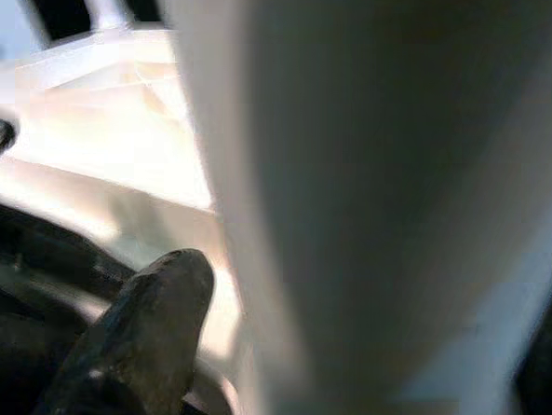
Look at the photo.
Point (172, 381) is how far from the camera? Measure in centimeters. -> 7 centimeters
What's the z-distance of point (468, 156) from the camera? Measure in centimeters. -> 8 centimeters
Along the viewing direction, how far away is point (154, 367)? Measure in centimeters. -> 6 centimeters
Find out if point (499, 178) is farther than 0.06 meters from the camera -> yep
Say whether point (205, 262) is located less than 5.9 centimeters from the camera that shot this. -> nope
